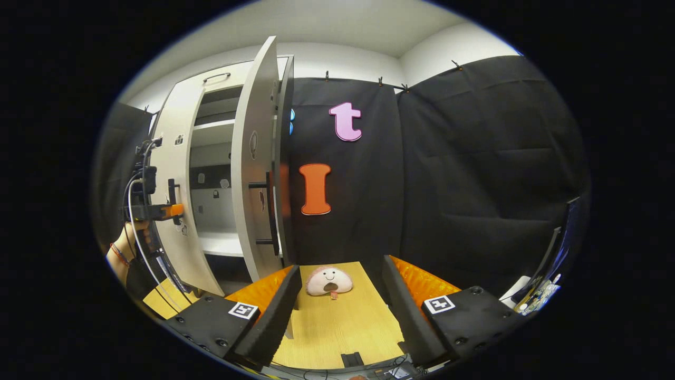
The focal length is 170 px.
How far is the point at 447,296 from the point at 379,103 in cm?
109.4

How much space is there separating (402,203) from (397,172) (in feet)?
0.665

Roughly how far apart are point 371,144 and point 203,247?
37.02 inches

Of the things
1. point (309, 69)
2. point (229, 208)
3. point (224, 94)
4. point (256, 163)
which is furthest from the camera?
point (309, 69)

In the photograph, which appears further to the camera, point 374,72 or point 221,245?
point 374,72

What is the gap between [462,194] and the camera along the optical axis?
641mm

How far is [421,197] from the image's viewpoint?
860 mm

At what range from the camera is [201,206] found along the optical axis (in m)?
0.581

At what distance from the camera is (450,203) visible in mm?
701

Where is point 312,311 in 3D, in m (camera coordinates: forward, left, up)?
(0.508, 0.102, -0.522)

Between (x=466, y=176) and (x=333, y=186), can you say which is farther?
(x=333, y=186)

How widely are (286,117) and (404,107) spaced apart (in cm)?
79.3

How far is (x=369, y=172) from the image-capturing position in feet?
2.958

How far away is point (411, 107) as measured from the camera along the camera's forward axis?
0.866 meters

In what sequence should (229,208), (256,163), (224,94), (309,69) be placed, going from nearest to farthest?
1. (256,163)
2. (224,94)
3. (229,208)
4. (309,69)

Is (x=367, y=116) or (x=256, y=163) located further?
(x=367, y=116)

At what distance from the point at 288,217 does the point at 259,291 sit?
0.510 m

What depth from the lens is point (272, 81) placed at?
0.288 m

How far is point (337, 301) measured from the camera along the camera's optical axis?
580 millimetres

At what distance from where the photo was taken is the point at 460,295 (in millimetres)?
59

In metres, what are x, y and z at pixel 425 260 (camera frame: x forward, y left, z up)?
(0.808, -0.499, -0.430)

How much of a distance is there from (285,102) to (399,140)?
71.2cm

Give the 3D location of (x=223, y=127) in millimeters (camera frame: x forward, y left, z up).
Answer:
(391, 352, 231)
